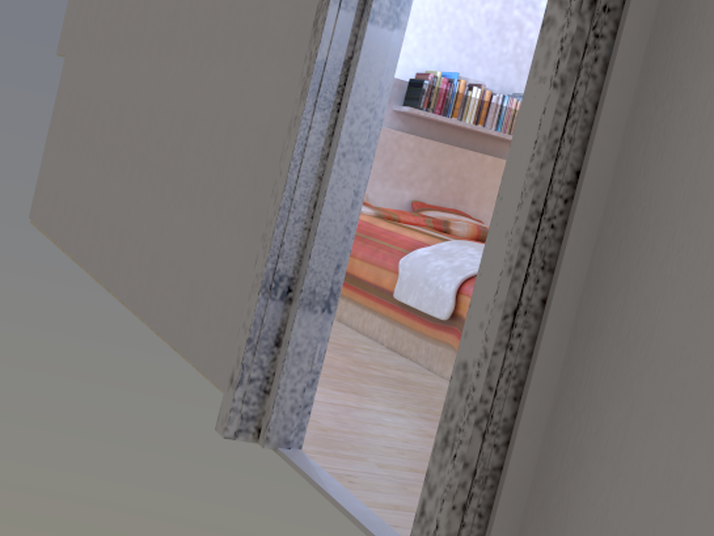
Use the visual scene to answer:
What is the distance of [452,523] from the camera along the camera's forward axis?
1.91m

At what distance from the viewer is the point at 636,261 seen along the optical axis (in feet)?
5.89

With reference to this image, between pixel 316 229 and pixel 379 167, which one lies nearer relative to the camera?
pixel 316 229

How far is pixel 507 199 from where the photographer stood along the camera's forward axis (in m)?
1.82

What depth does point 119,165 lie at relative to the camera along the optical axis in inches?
188

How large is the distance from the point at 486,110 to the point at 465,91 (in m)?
0.19

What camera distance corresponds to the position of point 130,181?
4.58m

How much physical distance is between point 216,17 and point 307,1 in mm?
819

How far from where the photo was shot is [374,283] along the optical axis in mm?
4964

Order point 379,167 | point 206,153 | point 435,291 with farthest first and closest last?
point 379,167, point 435,291, point 206,153

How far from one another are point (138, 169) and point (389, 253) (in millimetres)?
1138

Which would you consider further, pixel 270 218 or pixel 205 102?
pixel 205 102

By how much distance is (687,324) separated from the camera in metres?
1.67

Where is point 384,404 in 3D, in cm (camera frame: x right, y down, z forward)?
(8, 42, 360)

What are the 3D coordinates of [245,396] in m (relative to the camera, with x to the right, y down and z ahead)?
(-0.26, 0.30, 2.70)

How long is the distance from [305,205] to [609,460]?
3.70 feet

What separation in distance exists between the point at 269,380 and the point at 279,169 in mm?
494

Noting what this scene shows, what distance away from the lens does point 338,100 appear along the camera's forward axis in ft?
8.75

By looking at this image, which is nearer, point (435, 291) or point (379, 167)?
point (435, 291)

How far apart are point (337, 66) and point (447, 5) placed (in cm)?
479

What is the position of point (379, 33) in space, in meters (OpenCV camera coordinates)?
(0.05, -0.53, 2.64)

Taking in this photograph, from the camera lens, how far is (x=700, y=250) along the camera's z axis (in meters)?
1.68

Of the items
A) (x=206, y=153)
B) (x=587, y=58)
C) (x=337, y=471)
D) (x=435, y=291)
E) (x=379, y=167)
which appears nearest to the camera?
(x=587, y=58)
